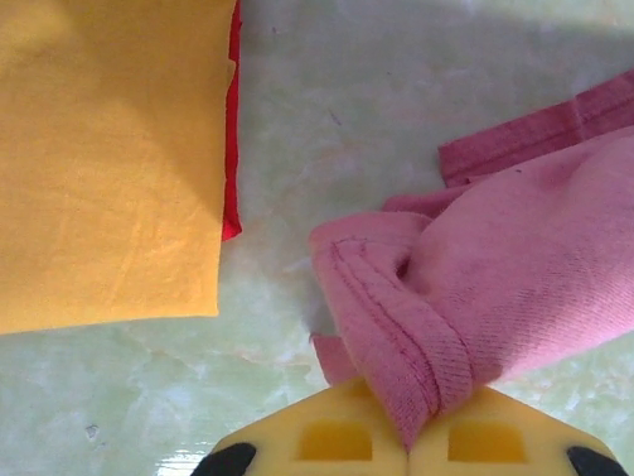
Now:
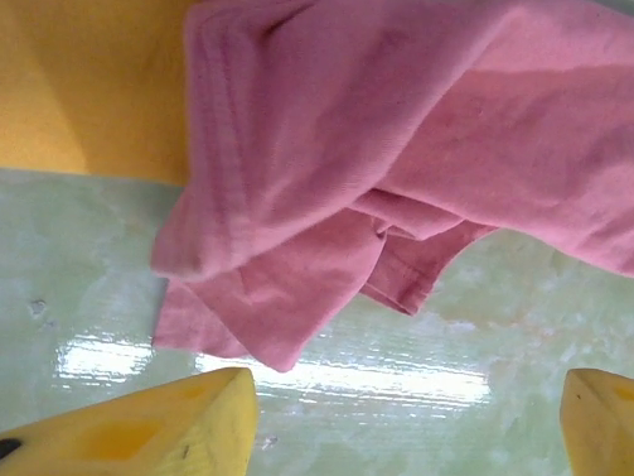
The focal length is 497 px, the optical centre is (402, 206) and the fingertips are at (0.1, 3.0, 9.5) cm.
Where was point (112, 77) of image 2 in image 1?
[115, 251]
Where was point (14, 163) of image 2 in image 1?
[63, 321]
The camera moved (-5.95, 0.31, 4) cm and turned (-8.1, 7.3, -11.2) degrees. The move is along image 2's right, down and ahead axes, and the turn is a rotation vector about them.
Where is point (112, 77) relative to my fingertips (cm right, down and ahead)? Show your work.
In image 1: (115, 251)
Lens distortion: small
With the camera's turn undone = (115, 251) rotated by (8.1, -7.3, 11.2) degrees = (25, 113)
Parallax in x = 25 - 112 = -87 px
Pixels from centre = 25 - 402 = -377 px
Depth = (focal length * move right - pixels from centre * move ahead) / parallax = (497 * (-5.95) - (-377) * 4) / (-87) = (-2957.15 - (-1508)) / (-87) = -1449.15 / (-87) = 16.7 cm
Right of the camera = (x - centre x) * depth / focal length = (112 - 402) * 16.7 / 497 = -9.7 cm
Down from the camera = (y - centre y) * depth / focal length = (77 - 206) * 16.7 / 497 = -4.3 cm
From the fingertips = (right, down, depth) - fingertips = (-9.7, -4.3, 16.7) - (0.1, 3.0, 9.5) = (-9.8, -7.3, 7.2) cm
Is that point where the fingertips would close? no
